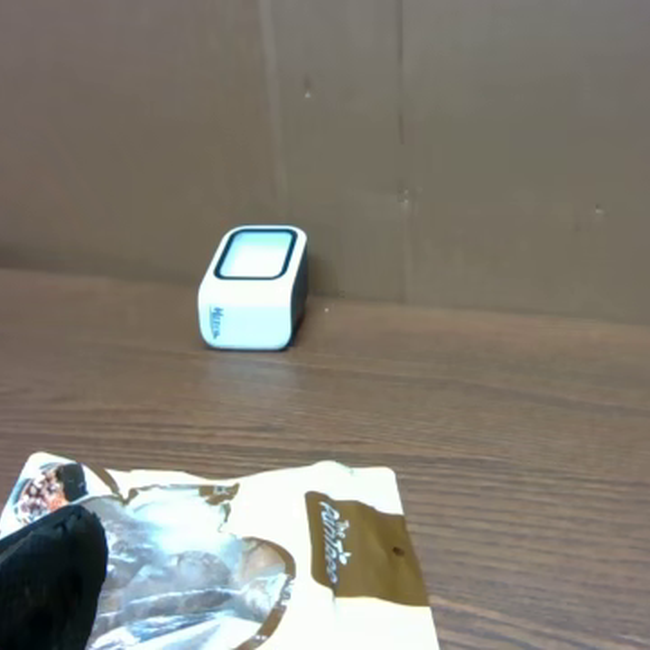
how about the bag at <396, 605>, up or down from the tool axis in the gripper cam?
down
